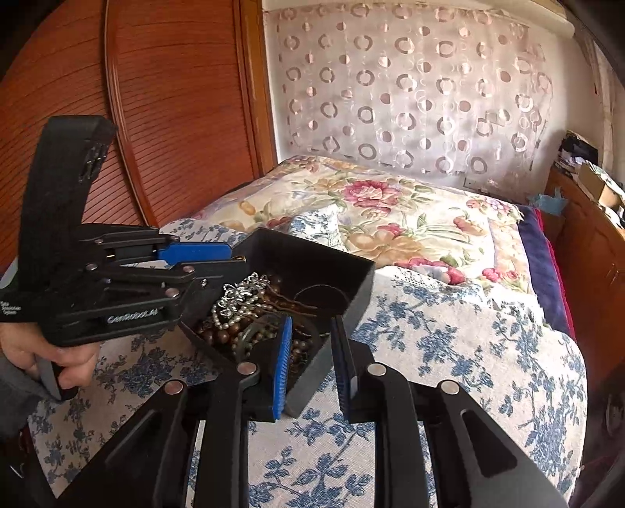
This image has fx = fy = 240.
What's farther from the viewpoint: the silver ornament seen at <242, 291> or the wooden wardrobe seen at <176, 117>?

Of the silver ornament seen at <242, 291> and the wooden wardrobe seen at <176, 117>, the more distant from the viewpoint is the wooden wardrobe.

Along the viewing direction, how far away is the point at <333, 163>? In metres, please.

Relative to the camera, the point at <333, 163> sits at a depth of 1.288 metres.

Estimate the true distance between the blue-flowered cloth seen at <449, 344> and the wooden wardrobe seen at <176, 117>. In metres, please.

The vector from the blue-flowered cloth seen at <449, 344> to the wooden wardrobe seen at <176, 117> has a length of 1.101 metres.

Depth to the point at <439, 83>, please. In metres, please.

The point at <439, 83> sits 1.185 metres from the camera.

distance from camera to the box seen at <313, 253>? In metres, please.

The camera's distance to the box seen at <313, 253> comes out to 0.217 metres.

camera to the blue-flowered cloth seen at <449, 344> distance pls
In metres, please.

The photo places the blue-flowered cloth seen at <449, 344> at a depth of 0.181 metres.

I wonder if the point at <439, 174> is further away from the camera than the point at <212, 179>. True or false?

True

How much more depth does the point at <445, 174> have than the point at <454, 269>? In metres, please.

The depth gap between the point at <454, 269> and the farther point at <445, 174> is 1.009 metres.

